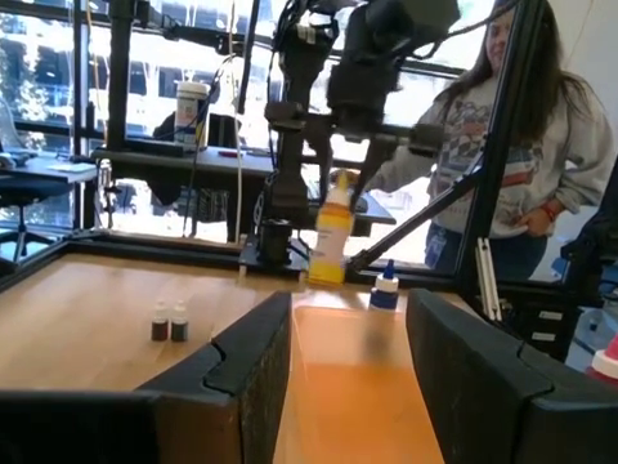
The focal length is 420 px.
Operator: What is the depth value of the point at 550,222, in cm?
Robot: Somewhere near 136.5 cm.
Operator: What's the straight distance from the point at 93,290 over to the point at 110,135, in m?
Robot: About 0.598 m apart.
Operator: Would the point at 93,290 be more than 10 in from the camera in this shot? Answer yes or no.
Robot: yes
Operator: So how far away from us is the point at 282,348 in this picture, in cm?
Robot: 9.0 cm from the camera.
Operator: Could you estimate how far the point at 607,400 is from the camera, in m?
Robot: 0.051 m.
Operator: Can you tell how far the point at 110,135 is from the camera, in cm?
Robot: It's roughly 105.2 cm from the lens.
